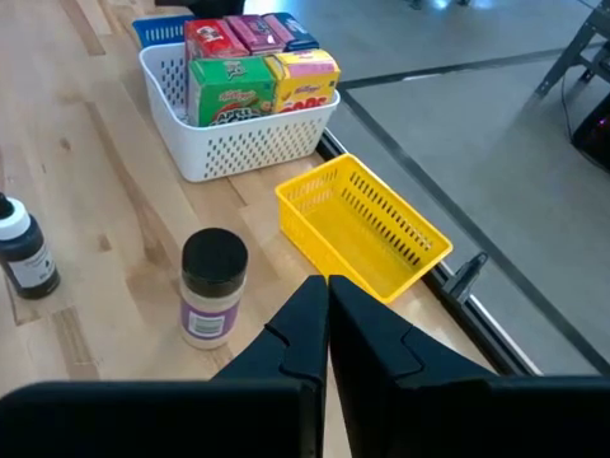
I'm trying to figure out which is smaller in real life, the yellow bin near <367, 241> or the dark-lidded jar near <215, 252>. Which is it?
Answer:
dark-lidded jar
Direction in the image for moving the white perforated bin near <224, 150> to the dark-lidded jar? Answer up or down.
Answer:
down
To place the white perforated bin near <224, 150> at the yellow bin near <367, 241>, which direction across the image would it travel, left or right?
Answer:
right
